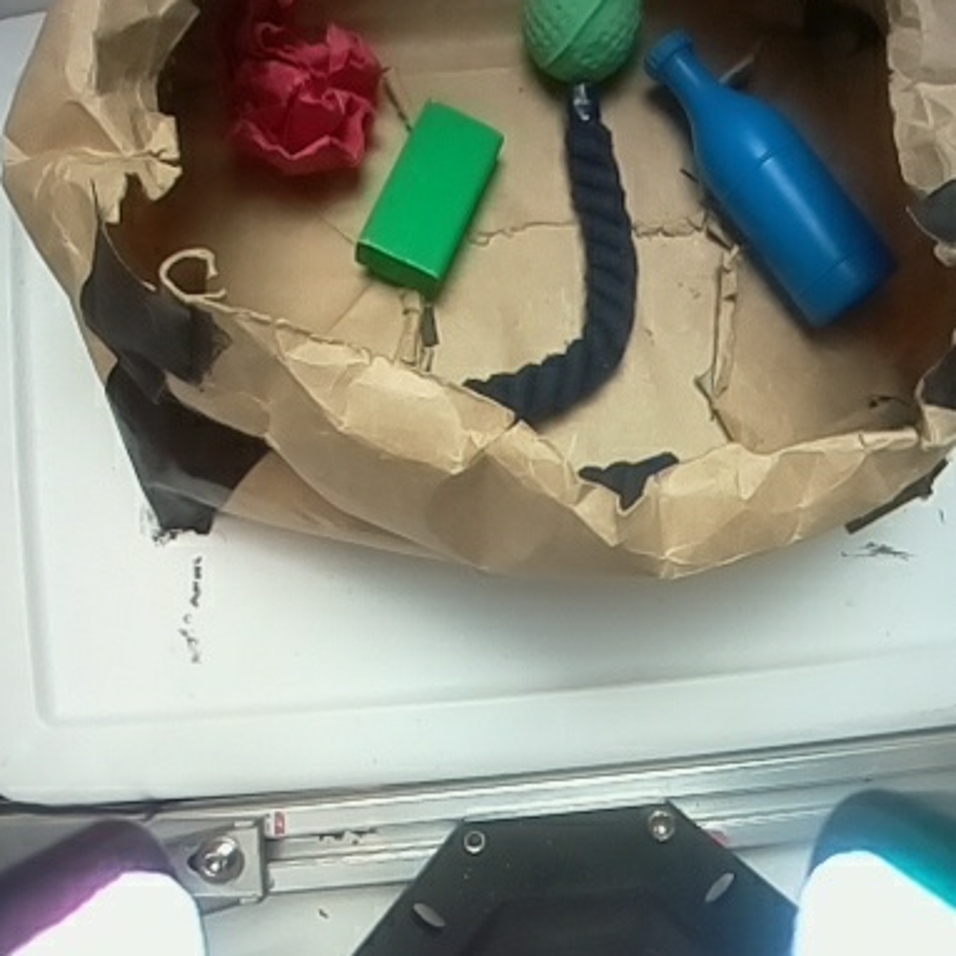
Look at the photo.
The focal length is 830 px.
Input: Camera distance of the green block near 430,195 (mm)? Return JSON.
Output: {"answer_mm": 277}
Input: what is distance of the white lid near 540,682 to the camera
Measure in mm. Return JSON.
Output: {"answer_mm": 291}
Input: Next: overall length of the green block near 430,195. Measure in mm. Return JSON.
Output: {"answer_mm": 64}
